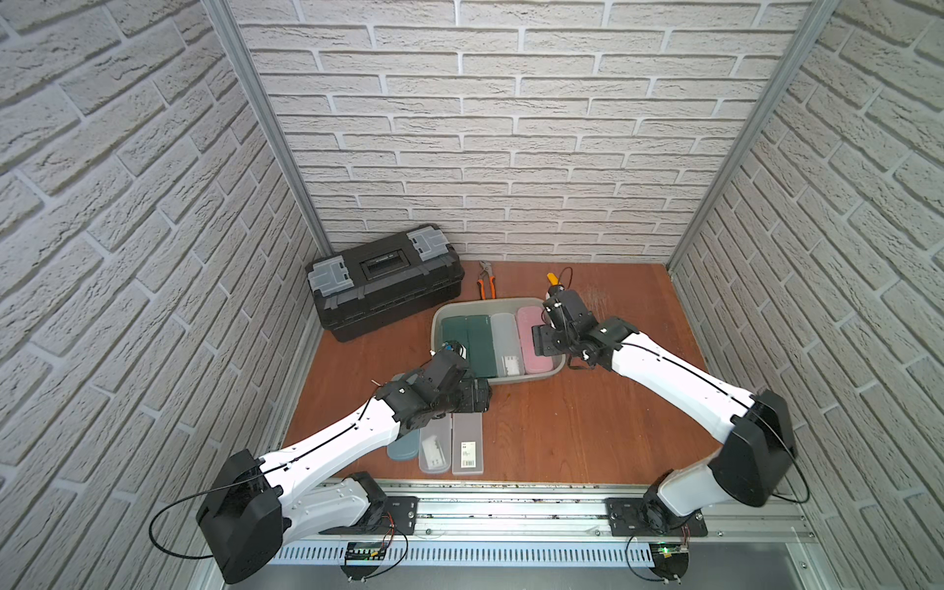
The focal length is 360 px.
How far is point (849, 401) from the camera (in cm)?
65.9
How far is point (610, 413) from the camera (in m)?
0.904
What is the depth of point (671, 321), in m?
1.094
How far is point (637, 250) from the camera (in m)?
1.229
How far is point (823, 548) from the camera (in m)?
0.724
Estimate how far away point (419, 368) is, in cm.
63.7
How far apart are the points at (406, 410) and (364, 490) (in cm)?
22.0
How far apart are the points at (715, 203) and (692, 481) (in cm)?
80.5
